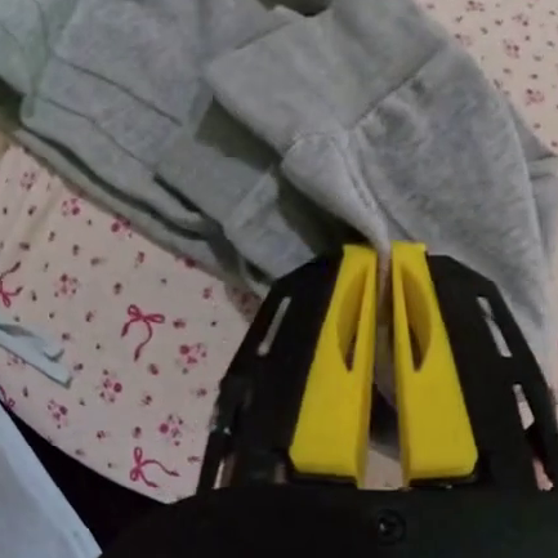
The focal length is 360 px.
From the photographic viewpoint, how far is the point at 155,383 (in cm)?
23.2

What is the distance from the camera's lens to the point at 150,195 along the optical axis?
223mm

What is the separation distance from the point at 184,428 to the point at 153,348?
5.4cm

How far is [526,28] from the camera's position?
22.3cm

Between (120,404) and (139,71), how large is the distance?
22.3cm

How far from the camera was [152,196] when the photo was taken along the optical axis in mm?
223

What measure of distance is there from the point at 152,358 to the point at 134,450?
0.067m

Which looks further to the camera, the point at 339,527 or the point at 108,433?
the point at 108,433

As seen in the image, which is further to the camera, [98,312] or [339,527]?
[98,312]

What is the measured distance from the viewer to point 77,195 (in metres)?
0.245

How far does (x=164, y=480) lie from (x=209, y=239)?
16.4cm

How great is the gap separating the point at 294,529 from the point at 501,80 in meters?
0.315

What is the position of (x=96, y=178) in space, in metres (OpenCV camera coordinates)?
(-0.131, -0.065, 0.236)

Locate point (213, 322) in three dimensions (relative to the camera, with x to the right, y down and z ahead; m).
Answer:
(-0.042, 0.027, 0.229)

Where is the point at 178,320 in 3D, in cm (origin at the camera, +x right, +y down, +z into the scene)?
(-6.5, 2.6, 23.2)

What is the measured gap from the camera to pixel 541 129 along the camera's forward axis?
0.710ft

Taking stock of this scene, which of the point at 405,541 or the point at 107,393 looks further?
the point at 107,393

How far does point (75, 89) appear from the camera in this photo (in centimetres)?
23.2

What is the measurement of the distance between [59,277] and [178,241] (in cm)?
10.0

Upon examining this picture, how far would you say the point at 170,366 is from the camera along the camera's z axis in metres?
0.231

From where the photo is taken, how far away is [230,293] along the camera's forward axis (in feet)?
0.746
